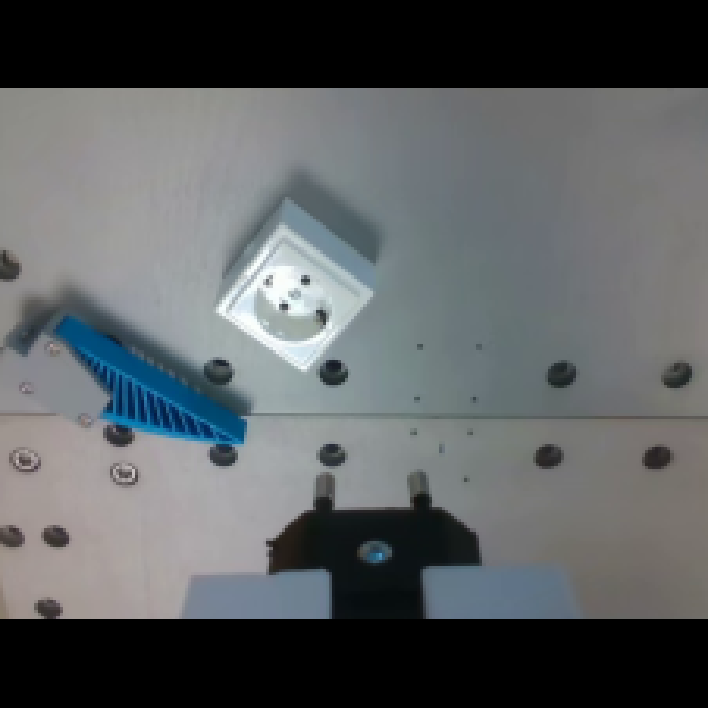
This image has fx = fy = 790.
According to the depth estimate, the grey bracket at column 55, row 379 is 440 mm from the camera.
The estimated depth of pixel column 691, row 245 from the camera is 455 mm.
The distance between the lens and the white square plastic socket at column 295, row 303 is 430 mm.
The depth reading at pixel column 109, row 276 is 456 mm.
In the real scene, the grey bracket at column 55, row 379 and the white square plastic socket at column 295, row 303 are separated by 136 mm, point to point.
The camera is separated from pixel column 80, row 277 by 457 mm.
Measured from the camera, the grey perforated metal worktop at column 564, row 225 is 448 mm away.
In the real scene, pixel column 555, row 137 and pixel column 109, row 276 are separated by 251 mm, point to point.
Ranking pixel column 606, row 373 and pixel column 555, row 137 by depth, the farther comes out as pixel column 606, row 373.
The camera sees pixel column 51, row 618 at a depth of 573 mm.
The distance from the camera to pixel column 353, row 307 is 415 mm.
